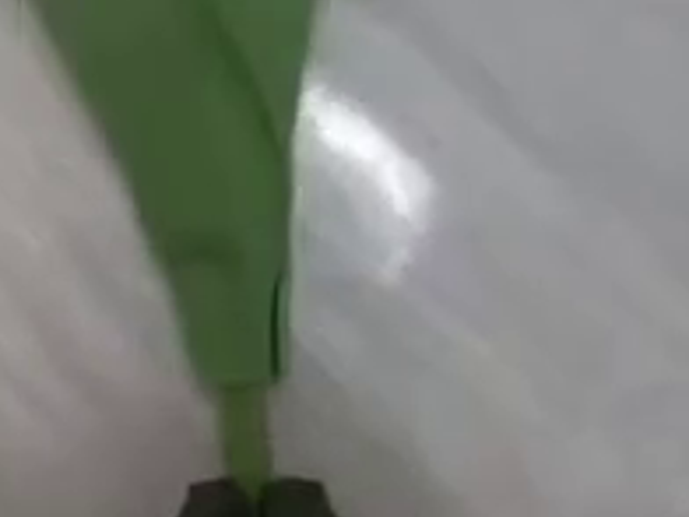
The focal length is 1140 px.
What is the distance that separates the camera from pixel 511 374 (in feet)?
0.345

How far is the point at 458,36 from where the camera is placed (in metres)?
0.109

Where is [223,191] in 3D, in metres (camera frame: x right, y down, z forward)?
(-0.011, -0.006, 0.106)

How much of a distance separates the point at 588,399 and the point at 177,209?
0.134 ft

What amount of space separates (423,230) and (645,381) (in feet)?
0.077

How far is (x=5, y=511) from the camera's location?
3.94 inches

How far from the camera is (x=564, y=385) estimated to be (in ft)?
0.346

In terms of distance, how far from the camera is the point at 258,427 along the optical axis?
10.3 centimetres

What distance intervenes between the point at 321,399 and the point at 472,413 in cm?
1.3

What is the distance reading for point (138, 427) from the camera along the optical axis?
0.102 meters

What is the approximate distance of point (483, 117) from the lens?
0.356 feet

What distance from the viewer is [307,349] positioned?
10.4 centimetres

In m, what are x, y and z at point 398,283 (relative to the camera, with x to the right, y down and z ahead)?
(0.005, 0.002, 0.106)

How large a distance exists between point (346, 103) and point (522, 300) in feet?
0.079

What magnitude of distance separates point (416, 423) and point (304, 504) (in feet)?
0.043

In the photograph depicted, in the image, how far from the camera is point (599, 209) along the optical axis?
0.354 ft

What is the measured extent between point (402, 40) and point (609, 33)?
0.019 metres

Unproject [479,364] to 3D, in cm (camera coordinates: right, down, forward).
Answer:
(1.2, 1.0, 10.5)
